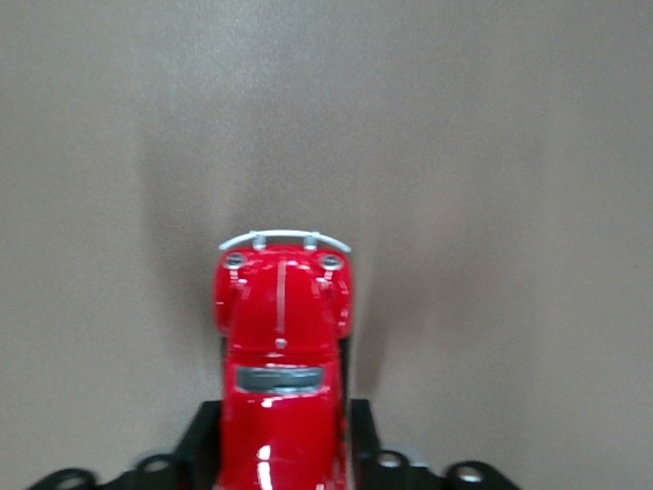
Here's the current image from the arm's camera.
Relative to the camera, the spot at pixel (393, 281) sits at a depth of 16.3 cm.
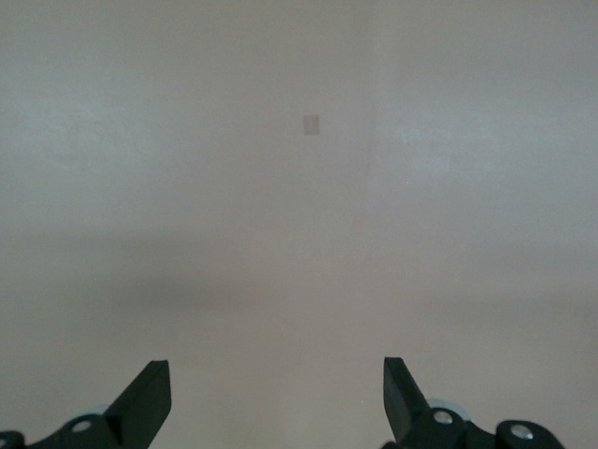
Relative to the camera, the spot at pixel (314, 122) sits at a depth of 56.2 cm.
